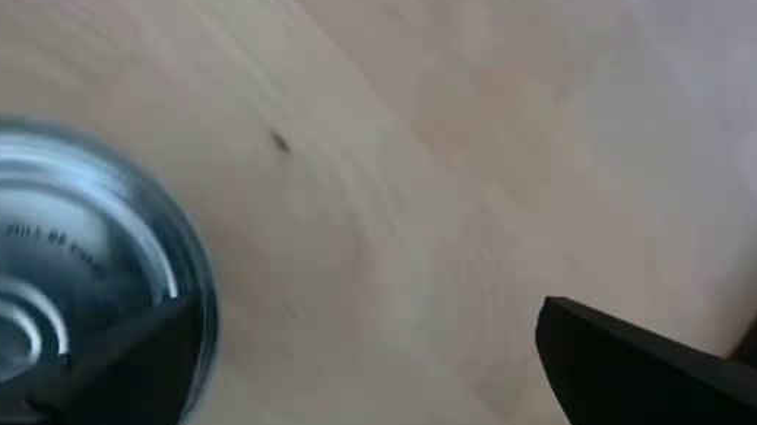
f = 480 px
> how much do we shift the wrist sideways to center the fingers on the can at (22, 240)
0.077 m to the left
